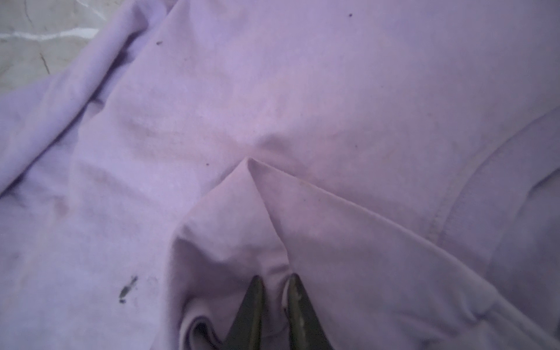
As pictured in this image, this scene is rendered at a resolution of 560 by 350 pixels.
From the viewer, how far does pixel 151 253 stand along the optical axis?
11.0cm

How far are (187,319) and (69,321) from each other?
97 millimetres

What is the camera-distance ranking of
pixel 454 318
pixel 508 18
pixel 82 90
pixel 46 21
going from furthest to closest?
pixel 46 21 → pixel 82 90 → pixel 508 18 → pixel 454 318

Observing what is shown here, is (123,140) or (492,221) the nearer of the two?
(492,221)

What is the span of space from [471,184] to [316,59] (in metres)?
0.10

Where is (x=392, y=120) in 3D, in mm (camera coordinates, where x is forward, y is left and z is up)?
(102, -60, 25)

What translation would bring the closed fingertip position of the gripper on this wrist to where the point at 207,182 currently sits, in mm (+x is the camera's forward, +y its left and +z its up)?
(16, 37, 46)

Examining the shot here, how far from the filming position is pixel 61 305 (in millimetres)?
116

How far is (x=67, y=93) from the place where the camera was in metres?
0.13

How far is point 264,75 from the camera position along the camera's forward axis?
11.6cm

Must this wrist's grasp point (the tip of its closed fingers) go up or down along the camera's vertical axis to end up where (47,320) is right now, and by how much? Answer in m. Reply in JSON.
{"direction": "down", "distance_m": 0.031}

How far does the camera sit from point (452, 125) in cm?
9.7

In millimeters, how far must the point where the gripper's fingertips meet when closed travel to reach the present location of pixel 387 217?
63

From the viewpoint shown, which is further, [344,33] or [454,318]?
[344,33]

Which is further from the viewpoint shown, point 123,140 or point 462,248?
point 123,140

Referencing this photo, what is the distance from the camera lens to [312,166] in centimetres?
10.5

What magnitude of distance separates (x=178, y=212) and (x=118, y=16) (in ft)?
0.40

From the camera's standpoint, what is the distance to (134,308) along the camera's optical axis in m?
0.11

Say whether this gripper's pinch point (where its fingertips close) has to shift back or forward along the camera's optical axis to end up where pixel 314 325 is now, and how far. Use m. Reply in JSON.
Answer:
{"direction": "back", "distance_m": 0.030}

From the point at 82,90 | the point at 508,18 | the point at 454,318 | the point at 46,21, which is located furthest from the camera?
the point at 46,21

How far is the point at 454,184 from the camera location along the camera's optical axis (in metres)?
0.09

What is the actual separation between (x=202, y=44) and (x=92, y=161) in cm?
9.5

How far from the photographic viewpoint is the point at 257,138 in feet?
0.36

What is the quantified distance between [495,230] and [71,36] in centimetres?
29.3

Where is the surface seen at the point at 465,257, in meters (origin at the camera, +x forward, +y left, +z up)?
(0.088, -0.085, -0.035)

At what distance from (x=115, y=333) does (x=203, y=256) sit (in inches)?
3.03

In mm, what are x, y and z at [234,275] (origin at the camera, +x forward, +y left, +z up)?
(89, 19, -44)
